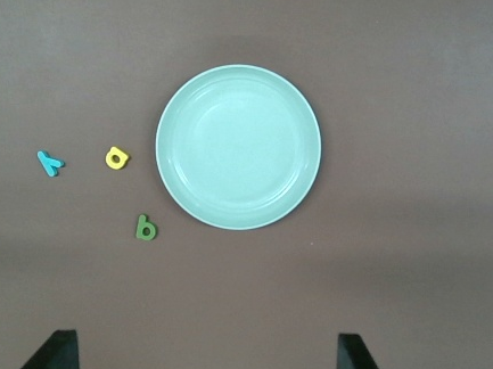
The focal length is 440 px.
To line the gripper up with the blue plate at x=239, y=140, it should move 1 centimetre to the right and 7 centimetres up.
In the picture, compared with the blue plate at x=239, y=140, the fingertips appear lower.
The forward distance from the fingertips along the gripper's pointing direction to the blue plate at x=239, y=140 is 39 centimetres.
